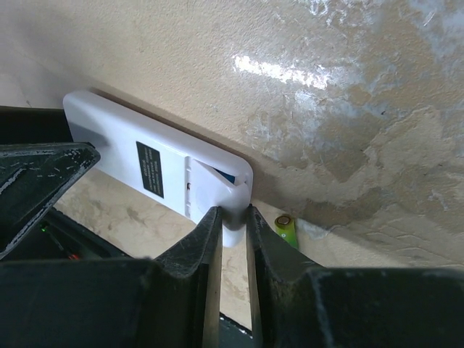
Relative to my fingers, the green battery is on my right.
